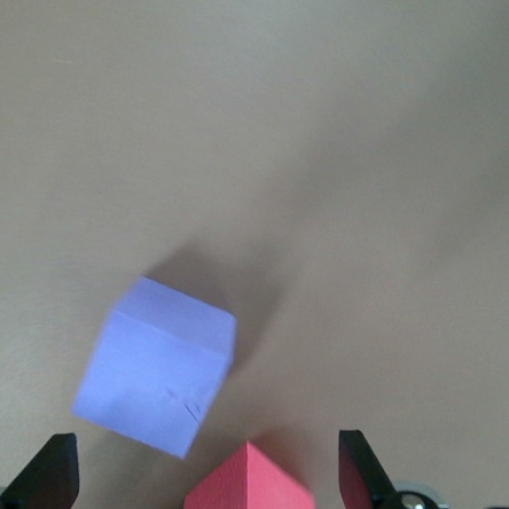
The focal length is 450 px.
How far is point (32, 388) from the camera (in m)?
0.273
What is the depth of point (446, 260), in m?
0.251
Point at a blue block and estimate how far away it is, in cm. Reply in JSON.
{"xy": [162, 355], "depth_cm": 20.7}
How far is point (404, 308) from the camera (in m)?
0.259
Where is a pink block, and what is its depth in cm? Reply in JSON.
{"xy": [249, 507], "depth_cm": 22.9}
